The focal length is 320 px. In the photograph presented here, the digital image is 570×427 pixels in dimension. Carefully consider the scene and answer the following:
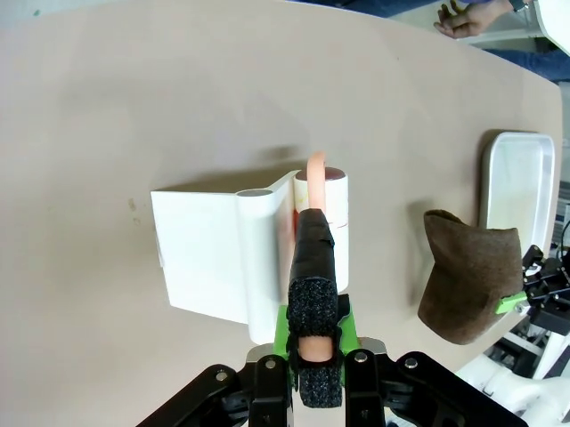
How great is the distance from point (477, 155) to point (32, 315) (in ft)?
1.847

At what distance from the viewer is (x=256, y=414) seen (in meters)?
0.079

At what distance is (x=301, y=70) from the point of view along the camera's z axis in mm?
270

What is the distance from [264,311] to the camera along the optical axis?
206 mm

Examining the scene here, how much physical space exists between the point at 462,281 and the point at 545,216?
1.409 feet

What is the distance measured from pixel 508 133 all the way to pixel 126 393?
1.968 ft

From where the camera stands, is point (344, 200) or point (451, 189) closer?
point (344, 200)

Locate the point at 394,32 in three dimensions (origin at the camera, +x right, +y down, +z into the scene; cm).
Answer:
(12.0, -20.4, 30.0)

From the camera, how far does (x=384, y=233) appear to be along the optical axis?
354 millimetres

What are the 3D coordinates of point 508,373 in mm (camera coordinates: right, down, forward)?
(594, 412, 643)

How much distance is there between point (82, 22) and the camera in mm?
182

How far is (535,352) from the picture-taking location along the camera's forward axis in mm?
1511

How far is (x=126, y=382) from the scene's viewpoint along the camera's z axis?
0.266m

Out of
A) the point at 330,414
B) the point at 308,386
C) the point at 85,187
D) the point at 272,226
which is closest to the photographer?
the point at 308,386

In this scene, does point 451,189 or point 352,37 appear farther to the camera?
point 451,189

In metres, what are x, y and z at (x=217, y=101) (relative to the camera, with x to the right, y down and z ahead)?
(-0.054, -0.094, 0.247)

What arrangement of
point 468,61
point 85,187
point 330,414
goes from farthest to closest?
point 330,414 → point 468,61 → point 85,187

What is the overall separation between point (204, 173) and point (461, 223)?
0.272 m

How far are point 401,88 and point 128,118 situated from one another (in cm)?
27.5

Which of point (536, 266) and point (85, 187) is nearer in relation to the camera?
point (85, 187)

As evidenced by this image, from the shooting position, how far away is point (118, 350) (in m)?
0.256

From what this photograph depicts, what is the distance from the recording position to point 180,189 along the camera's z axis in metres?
0.251

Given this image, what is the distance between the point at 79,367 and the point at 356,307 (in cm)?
30.8
